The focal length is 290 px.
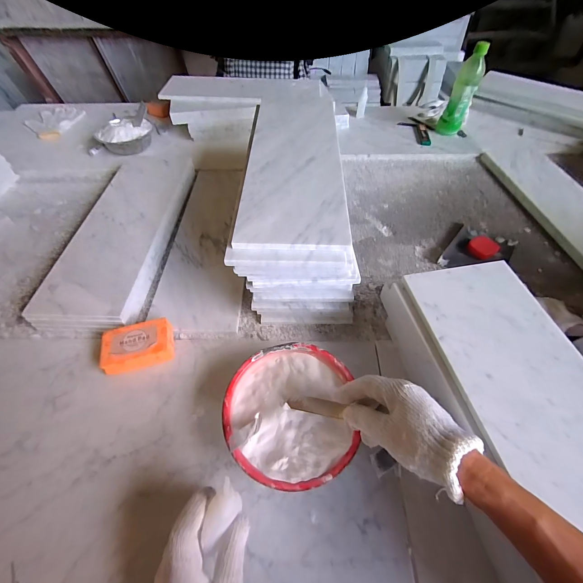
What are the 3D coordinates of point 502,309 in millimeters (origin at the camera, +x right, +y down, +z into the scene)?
(265, 22, 369)

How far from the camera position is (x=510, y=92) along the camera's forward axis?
3.259 ft

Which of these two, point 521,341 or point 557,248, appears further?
point 557,248

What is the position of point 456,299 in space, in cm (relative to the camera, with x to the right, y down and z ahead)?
(21.1, 1.0, 37.6)

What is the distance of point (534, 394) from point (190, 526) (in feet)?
1.191

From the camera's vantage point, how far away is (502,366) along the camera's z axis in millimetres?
328

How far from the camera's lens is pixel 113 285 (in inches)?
18.71

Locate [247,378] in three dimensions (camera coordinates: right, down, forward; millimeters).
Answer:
(-59, 117, 395)

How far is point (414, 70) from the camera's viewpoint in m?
1.758

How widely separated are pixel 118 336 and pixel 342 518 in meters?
0.384

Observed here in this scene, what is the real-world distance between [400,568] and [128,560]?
29.0 centimetres

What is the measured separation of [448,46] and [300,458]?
257.4 cm

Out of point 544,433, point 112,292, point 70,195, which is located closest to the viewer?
point 544,433

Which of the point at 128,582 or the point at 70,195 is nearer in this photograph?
the point at 128,582

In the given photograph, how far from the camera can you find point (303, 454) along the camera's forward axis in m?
0.336

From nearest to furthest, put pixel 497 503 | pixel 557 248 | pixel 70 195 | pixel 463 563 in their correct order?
1. pixel 497 503
2. pixel 463 563
3. pixel 557 248
4. pixel 70 195

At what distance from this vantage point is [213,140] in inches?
32.87

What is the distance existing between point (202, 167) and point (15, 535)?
2.476 feet

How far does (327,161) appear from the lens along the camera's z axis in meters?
0.489

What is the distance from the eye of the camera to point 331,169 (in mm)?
476

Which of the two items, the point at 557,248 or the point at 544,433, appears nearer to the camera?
the point at 544,433

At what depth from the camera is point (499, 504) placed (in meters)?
0.219

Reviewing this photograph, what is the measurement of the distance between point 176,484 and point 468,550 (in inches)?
13.24
